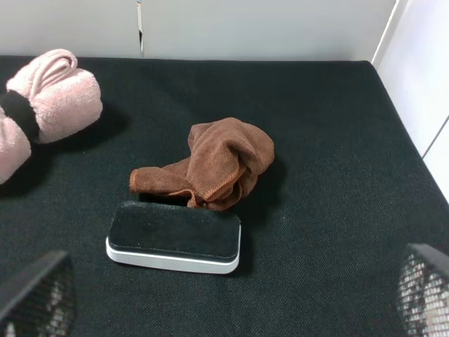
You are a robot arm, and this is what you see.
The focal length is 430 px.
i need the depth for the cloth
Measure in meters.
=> about 0.414 m
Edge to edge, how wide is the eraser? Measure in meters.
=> about 0.063 m
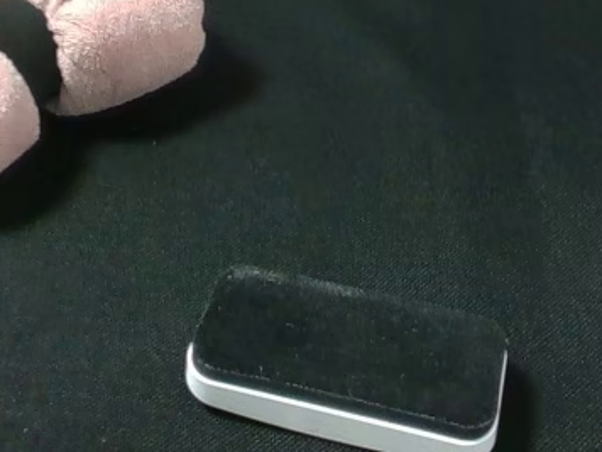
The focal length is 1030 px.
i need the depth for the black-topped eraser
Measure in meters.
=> about 0.411 m
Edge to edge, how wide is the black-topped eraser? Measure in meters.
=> about 0.062 m
